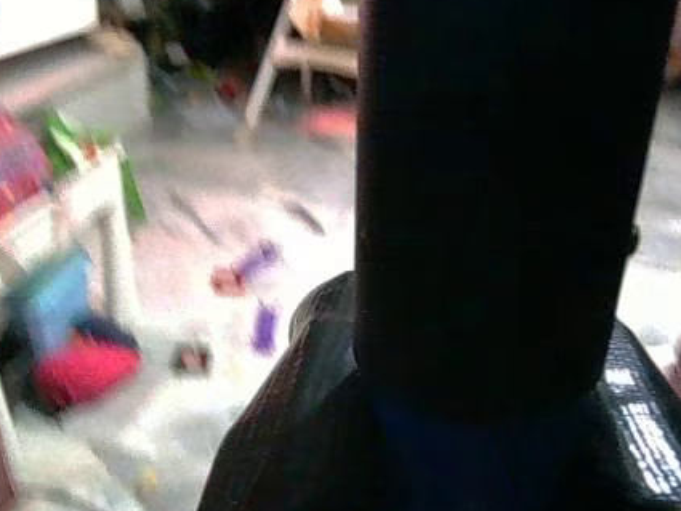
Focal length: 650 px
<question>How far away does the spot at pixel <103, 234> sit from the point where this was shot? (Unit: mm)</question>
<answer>1338 millimeters</answer>
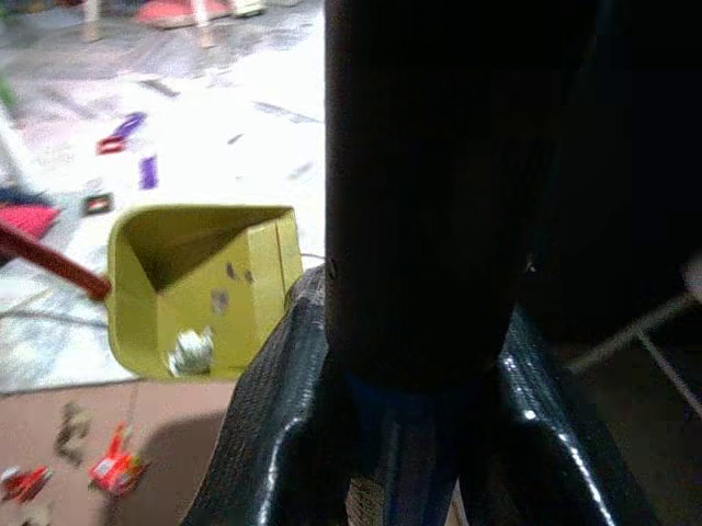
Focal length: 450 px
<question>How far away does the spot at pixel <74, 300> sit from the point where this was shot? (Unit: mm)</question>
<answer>1039 millimeters</answer>
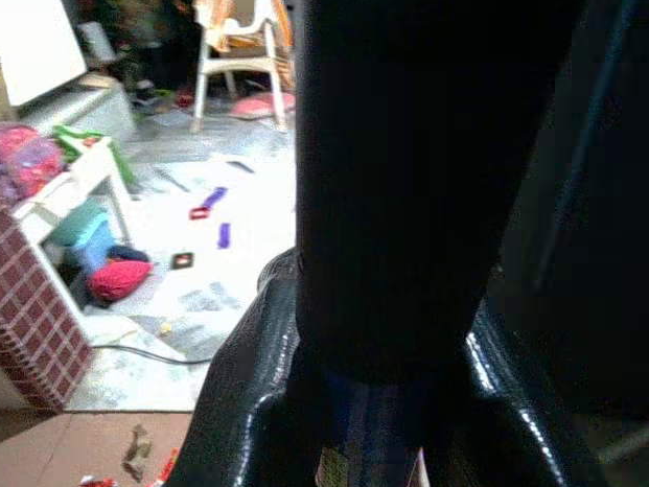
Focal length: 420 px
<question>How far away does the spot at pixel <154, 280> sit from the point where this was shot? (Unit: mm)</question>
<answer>1391 millimeters</answer>
